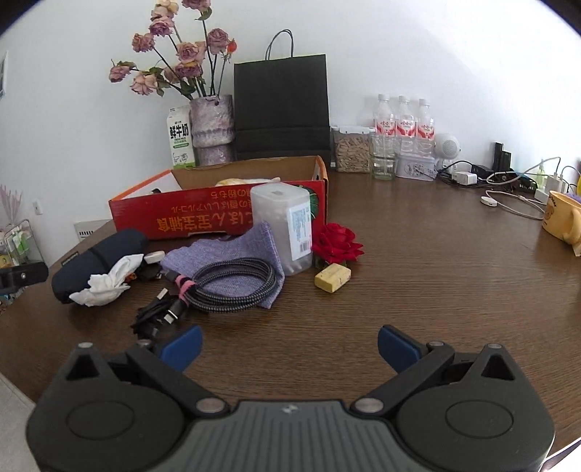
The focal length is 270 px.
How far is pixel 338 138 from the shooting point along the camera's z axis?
0.647 metres

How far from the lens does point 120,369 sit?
0.072 metres

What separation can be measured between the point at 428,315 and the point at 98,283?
328mm

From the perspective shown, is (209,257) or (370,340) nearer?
(370,340)

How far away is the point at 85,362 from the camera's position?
65 mm

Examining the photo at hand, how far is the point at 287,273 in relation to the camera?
0.928 feet

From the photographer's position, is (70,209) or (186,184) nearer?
(186,184)

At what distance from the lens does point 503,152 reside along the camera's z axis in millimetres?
617

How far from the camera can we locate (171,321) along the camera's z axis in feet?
0.709

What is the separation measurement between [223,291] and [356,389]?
15.5 centimetres

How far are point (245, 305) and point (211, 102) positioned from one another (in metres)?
0.644

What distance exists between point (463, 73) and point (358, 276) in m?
0.808

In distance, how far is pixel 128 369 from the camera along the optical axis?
0.241 ft

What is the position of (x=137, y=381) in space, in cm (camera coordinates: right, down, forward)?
(-5.2, 4.1, 7.5)

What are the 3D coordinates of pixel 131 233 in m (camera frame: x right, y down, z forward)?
(-0.210, -0.038, 0.311)

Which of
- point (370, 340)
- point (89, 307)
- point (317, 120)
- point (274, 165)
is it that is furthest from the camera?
point (317, 120)

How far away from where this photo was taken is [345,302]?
24.2cm

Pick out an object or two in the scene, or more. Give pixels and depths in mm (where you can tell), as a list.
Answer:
- lilac knit cloth (232, 251): 327 mm
- box (218, 214): 348 mm
- yellow block (332, 278): 255 mm
- coiled braided cable (232, 285)
- frosted plastic canister (287, 225): 254 mm
